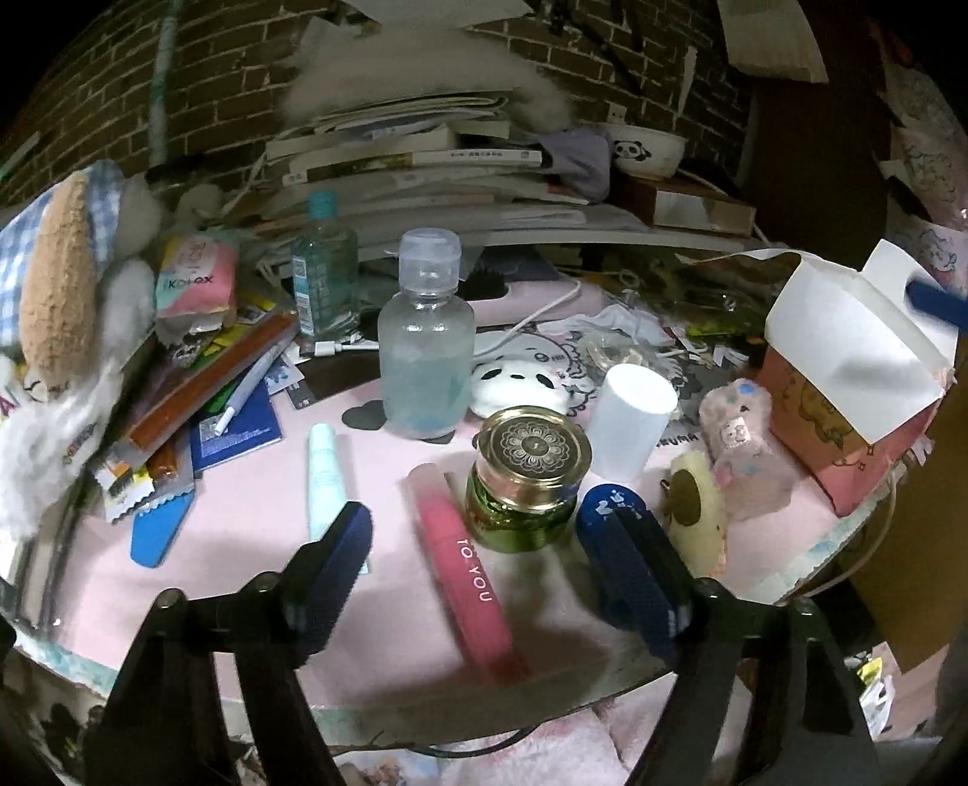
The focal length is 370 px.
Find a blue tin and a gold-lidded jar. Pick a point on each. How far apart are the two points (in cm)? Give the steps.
Blue tin: pixel (599, 498), depth: about 15.1 cm
Gold-lidded jar: pixel (525, 478), depth: about 12.9 cm
Offset across the image: about 3.7 cm
Depth offset = 15.1 - 12.9 = 2.2 cm
Distance = sqrt(offset across the image^2 + depth offset^2) = sqrt(3.7^2 + 2.2^2) = 4.3 cm
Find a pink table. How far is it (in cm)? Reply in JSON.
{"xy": [255, 514], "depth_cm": 15.0}
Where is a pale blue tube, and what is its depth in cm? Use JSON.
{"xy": [327, 478], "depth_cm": 15.9}
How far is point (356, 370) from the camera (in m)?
0.24
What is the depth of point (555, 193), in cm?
30.3
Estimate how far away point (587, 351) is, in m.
0.27
